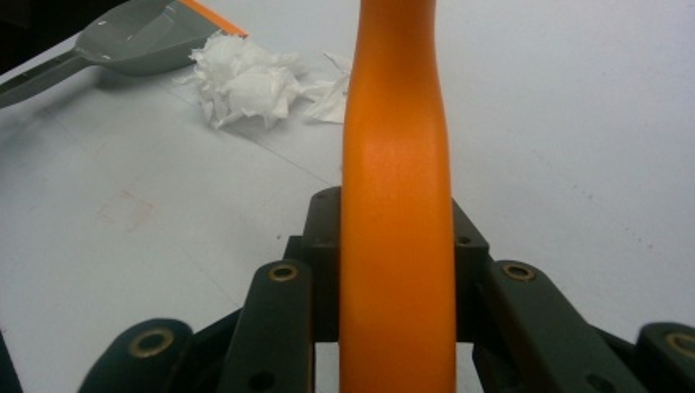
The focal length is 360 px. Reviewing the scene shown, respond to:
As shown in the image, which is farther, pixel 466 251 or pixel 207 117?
pixel 207 117

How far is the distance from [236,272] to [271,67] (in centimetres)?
15.6

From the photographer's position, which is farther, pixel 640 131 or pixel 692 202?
pixel 640 131

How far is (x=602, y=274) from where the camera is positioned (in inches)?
6.53

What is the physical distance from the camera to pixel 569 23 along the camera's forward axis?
0.278 metres

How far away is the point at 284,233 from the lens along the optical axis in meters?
0.219

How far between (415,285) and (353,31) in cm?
32.3

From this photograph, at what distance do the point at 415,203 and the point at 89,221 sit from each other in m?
0.282

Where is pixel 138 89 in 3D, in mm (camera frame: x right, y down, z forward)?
(-214, -112, 364)

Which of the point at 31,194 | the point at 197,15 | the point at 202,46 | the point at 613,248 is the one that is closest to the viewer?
the point at 613,248

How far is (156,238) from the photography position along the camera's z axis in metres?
0.239

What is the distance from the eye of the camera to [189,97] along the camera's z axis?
0.334 m

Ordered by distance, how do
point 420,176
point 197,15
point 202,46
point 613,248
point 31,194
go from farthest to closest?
point 197,15 → point 202,46 → point 31,194 → point 613,248 → point 420,176

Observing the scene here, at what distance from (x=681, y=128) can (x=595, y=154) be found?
5.0 centimetres

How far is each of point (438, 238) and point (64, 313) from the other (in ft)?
0.829

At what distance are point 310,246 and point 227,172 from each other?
0.200m

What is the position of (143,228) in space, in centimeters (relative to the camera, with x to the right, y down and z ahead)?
(-14.1, 2.2, 24.7)

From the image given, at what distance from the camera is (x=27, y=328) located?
0.718ft

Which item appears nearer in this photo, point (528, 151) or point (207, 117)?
point (528, 151)

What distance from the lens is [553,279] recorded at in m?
0.169

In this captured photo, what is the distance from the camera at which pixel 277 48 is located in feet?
1.153

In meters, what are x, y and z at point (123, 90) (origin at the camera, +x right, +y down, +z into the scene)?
(-0.232, -0.111, 0.368)

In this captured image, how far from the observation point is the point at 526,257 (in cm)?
17.8
